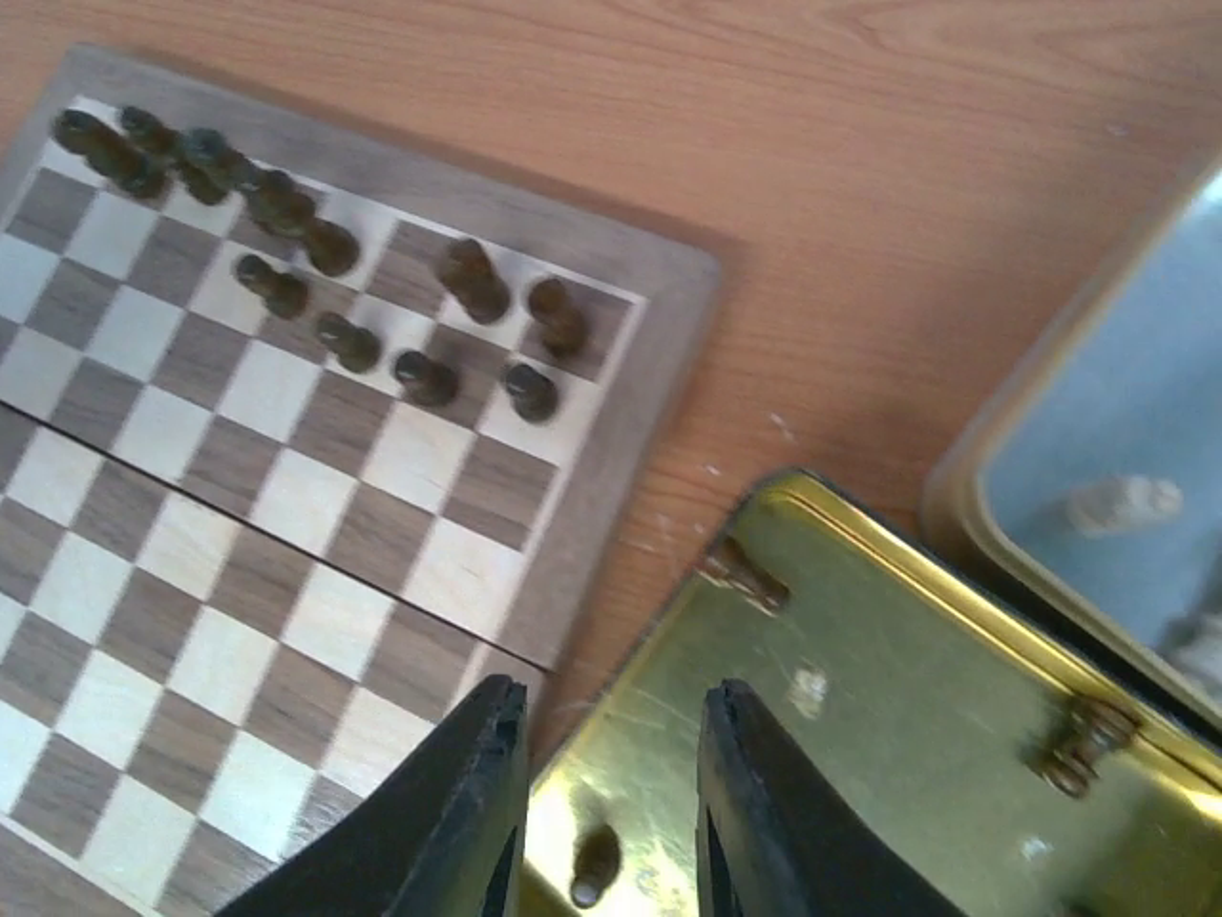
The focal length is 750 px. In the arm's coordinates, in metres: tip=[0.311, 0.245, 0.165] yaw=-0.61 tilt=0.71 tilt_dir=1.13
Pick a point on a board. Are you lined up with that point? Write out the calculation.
Board: pixel (210, 467)
Going straight down, the gripper lands at: (692, 654)
Error right in the image ~ -0.162 m
Error up in the image ~ 0.062 m
Image right, in the arm's axes = (cos(yaw), sin(yaw)) = (cos(-0.61), sin(-0.61)) = (0.820, -0.573)
Image up, in the arm's axes = (-sin(yaw), cos(yaw)) = (0.573, 0.820)
Move = error right * image right + error up * image up = -0.162 * (0.820, -0.573) + 0.062 * (0.573, 0.820) = (-0.097, 0.144) m
Goal = tip + move = (0.311, 0.245) + (-0.097, 0.144) = (0.214, 0.389) m
Distance to move = sqrt((-0.097)**2 + 0.144**2) = 0.174 m
Lined up (within 0.02 m)? 0.174 >= 0.02, so no
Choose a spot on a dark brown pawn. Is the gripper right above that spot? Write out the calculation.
Dark brown pawn: pixel (464, 268)
Going straight down, the gripper lands at: (692, 654)
Error right in the image ~ -0.059 m
Error up in the image ~ 0.111 m
Image right, in the arm's axes = (cos(yaw), sin(yaw)) = (cos(-0.61), sin(-0.61)) = (0.820, -0.573)
Image up, in the arm's axes = (-sin(yaw), cos(yaw)) = (0.573, 0.820)
Move = error right * image right + error up * image up = -0.059 * (0.820, -0.573) + 0.111 * (0.573, 0.820) = (0.015, 0.125) m
Goal = tip + move = (0.311, 0.245) + (0.015, 0.125) = (0.326, 0.370) m
Distance to move = sqrt(0.015**2 + 0.125**2) = 0.126 m
Lined up (within 0.02 m)? 0.126 >= 0.02, so no
